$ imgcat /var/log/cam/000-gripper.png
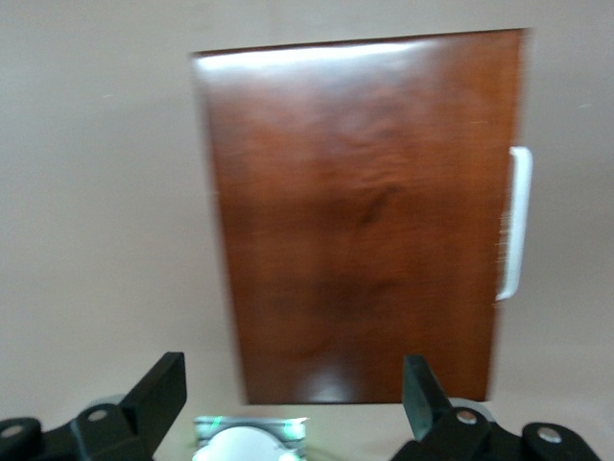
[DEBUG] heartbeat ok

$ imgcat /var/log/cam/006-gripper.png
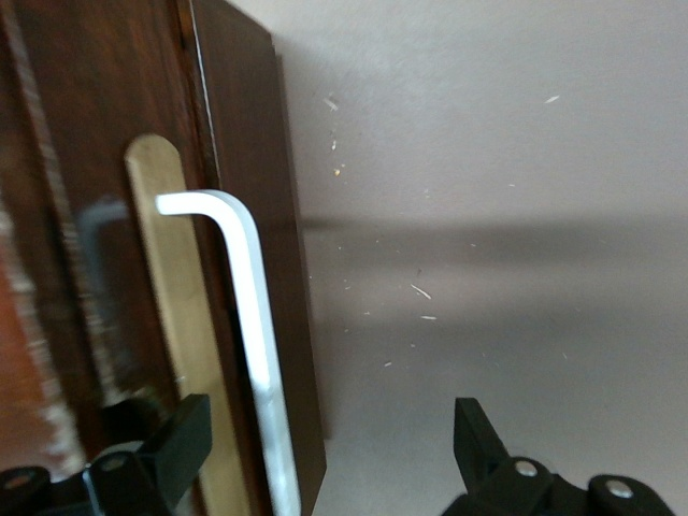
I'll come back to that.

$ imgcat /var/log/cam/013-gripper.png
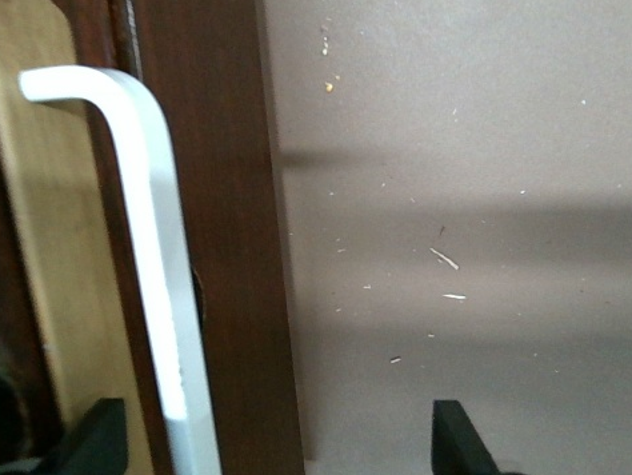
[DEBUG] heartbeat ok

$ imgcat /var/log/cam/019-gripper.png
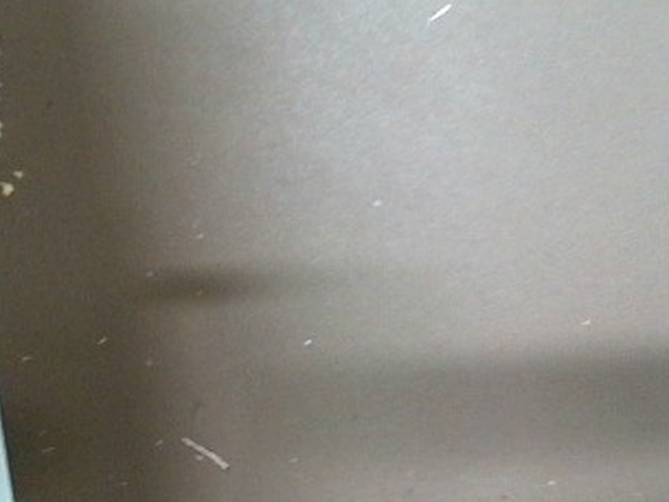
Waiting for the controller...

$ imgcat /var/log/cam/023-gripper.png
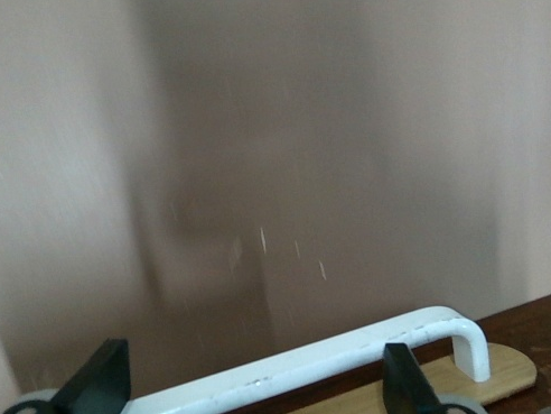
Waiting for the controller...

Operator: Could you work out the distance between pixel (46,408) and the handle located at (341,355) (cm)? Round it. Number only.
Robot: 10
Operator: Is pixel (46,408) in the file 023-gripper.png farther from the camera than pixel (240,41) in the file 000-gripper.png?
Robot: no
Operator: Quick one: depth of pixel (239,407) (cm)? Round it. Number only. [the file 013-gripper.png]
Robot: 22
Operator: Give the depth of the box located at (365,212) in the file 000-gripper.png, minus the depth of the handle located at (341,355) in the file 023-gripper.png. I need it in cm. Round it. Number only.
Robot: 15
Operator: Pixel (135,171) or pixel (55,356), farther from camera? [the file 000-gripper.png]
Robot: pixel (55,356)
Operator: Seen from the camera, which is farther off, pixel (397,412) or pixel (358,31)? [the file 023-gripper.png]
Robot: pixel (358,31)
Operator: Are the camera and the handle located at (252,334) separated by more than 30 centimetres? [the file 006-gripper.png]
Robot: no
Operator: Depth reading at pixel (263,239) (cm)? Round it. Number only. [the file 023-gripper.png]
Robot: 30
